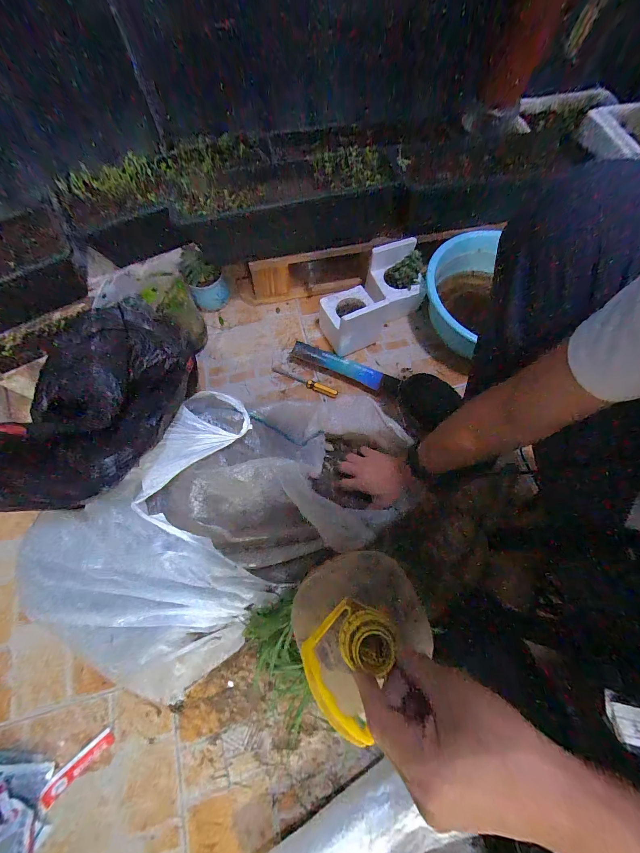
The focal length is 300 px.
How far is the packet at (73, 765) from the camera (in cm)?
47.4
